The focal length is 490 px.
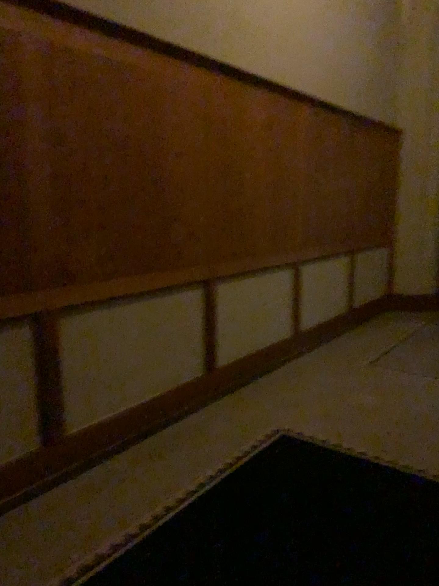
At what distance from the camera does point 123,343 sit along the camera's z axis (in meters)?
2.70

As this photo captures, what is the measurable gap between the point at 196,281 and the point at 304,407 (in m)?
1.09

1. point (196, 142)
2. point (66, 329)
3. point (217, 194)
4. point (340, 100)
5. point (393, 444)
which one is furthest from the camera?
point (340, 100)

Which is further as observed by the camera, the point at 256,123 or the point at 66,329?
the point at 256,123

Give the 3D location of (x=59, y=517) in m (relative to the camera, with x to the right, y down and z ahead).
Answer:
(-0.69, 1.01, 2.14)

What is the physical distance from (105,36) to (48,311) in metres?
1.34

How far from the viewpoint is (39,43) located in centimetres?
209

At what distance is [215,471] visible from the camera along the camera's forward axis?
8.11ft

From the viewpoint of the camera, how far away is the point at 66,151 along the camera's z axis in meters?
2.26

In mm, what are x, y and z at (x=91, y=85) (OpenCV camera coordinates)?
(-603, -957, 2328)

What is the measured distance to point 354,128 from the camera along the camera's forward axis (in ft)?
15.6

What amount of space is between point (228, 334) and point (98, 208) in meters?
1.44

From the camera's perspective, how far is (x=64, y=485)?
7.81 feet

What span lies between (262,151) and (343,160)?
138 cm

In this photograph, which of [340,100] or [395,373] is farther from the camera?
[340,100]

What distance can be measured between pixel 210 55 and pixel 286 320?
211 centimetres

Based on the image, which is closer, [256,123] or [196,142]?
[196,142]

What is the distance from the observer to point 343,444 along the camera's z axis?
2758 mm

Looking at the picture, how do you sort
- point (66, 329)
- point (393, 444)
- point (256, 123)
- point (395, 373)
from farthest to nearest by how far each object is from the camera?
point (395, 373)
point (256, 123)
point (393, 444)
point (66, 329)

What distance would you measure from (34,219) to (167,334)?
44.1 inches

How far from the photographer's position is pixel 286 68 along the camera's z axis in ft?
12.0

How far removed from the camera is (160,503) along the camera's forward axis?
7.32 feet

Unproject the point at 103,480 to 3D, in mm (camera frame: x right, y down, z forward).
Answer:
(-570, 956, 2418)
